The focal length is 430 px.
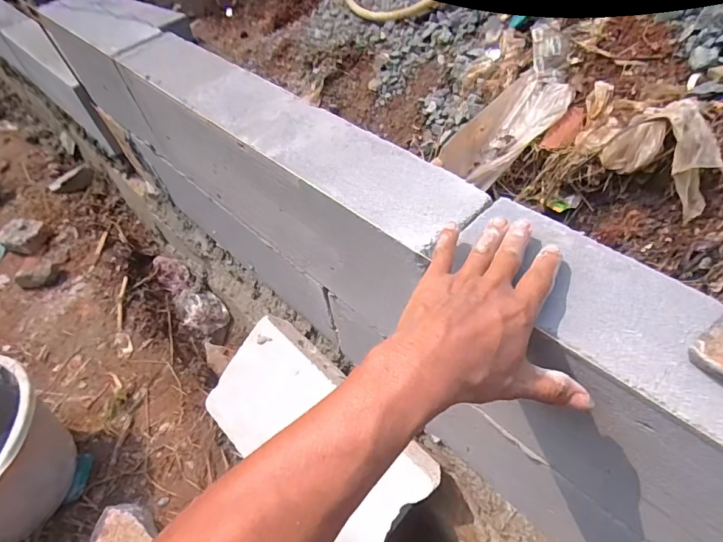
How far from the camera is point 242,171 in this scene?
54.7 cm

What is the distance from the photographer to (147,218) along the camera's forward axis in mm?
1186

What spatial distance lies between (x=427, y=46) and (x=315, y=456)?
90.0cm

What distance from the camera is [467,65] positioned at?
807 millimetres

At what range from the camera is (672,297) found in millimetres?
310

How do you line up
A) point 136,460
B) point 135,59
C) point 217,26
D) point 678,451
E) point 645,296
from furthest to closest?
1. point 217,26
2. point 136,460
3. point 135,59
4. point 645,296
5. point 678,451

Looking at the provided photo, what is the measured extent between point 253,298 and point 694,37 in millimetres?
809

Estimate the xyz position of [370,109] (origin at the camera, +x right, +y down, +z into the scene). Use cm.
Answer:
(1.8, -34.1, 91.0)

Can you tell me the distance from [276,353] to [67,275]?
25.06 inches

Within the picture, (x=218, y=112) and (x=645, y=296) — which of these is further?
(x=218, y=112)

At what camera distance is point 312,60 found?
3.449 feet

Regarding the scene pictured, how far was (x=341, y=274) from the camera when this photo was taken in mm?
521

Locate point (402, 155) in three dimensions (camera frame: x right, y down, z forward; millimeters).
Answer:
(42, -119, 441)

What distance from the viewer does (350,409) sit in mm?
240

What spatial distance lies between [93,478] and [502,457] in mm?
703

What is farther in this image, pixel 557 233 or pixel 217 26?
pixel 217 26

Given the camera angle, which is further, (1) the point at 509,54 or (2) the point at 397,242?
(1) the point at 509,54

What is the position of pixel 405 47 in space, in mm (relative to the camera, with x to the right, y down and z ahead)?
(94, -481, 929)

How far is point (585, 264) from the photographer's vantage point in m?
0.34

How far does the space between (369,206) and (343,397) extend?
0.20 metres

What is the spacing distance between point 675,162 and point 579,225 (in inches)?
5.53

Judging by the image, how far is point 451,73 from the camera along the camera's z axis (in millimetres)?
825

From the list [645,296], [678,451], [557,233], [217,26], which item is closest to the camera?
[678,451]
